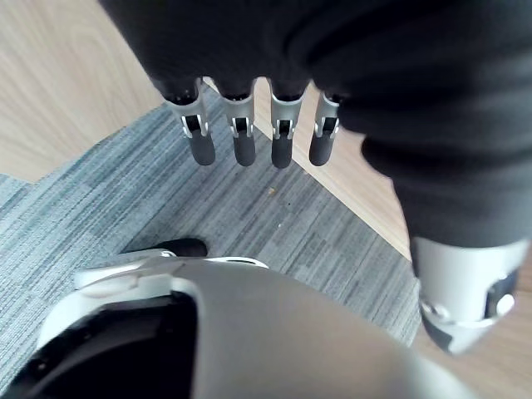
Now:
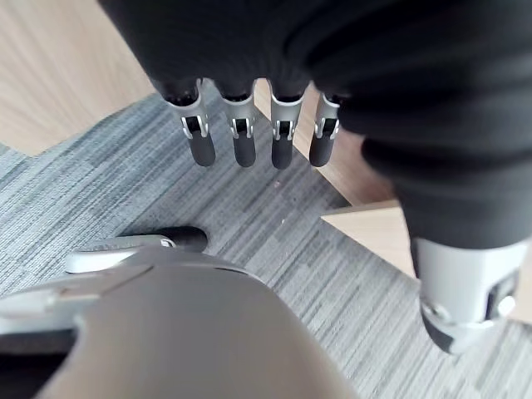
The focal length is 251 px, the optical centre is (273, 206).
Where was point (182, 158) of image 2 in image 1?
[177, 173]
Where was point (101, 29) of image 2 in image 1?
[94, 60]
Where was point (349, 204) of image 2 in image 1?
[343, 205]
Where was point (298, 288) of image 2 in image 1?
hidden
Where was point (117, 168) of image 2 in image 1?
[115, 187]
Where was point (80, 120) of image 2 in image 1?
[76, 144]
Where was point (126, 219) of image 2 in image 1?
[126, 236]
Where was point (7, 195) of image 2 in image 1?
[8, 222]
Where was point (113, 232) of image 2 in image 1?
[114, 250]
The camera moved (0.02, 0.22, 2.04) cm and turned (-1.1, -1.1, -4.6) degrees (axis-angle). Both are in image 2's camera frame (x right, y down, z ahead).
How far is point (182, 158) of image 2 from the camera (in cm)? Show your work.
Same point in image 1: (177, 173)
Lens distortion: small
Without the rotation = (177, 173) rotated by (1.1, 1.1, 4.6) degrees = (185, 161)
Disparity in x = 185 − 182 = 3 px, too small to triangulate
Depth by eye ≈ 55.4 cm
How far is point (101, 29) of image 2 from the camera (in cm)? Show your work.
Same point in image 1: (94, 60)
Lens distortion: small
Without the rotation = (94, 60) rotated by (1.1, 1.1, 4.6) degrees = (111, 42)
Disparity in y = 42 − 29 = 13 px
Pixels from centre = 42 − 206 = -164 px
Depth = (focal length × move down − pixels from centre × move ahead) / disparity = (251 × 0.22 − (-164) × 2.04) / 13 = (55.22 − (-334.56)) / 13 = 389.78 / 13 = 30.0 cm
